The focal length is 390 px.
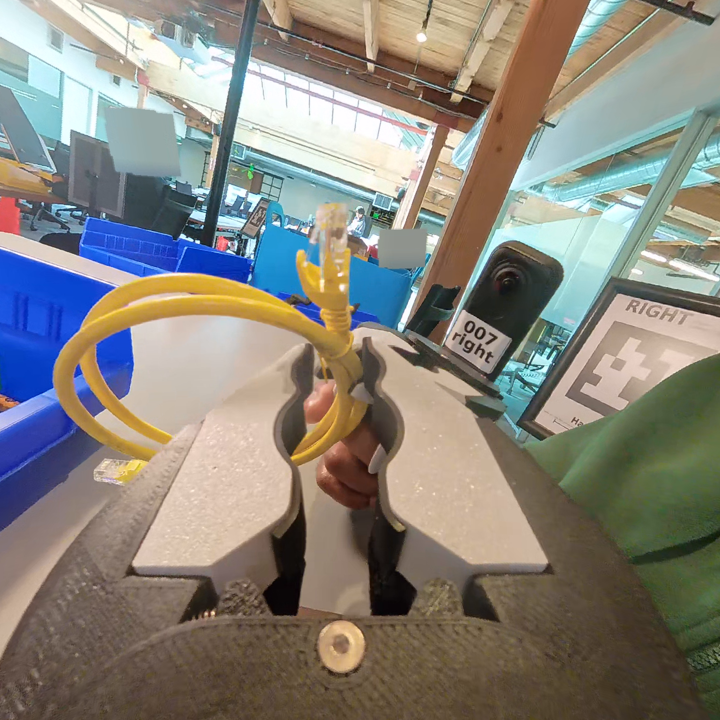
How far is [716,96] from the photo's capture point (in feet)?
8.061

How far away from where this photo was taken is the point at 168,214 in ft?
7.568

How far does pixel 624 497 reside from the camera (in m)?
0.284

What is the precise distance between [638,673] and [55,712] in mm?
72

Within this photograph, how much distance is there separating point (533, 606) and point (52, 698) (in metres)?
0.066

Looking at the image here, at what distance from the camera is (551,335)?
4300 mm

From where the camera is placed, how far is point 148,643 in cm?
4.7

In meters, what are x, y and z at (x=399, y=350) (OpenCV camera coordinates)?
(0.020, -0.004, 0.212)

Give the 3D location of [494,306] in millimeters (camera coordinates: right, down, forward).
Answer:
(87, -34, 262)

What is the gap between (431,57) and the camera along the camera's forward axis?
514.8 centimetres

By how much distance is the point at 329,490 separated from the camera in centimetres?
24.6

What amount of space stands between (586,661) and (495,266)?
0.233 meters

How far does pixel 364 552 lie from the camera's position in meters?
0.251

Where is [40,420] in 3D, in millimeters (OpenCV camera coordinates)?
(-169, 33, 195)

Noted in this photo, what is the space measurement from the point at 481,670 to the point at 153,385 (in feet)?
1.241

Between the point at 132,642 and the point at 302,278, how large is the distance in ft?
0.327

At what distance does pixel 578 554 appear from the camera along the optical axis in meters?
0.065
